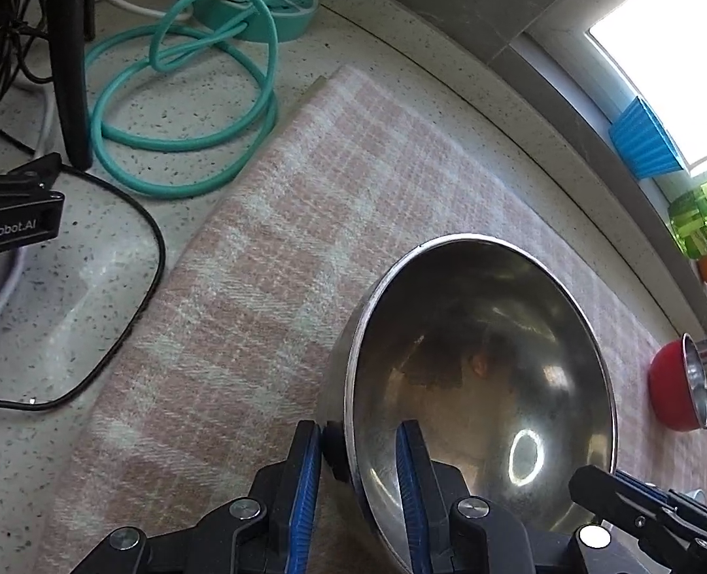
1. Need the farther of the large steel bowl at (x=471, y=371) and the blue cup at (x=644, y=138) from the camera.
blue cup
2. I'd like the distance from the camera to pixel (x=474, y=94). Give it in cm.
40.0
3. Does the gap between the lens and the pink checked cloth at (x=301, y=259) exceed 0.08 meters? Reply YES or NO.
YES.
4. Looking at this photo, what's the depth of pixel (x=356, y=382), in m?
0.141
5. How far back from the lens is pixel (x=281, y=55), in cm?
29.7
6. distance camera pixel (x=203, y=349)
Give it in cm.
15.7
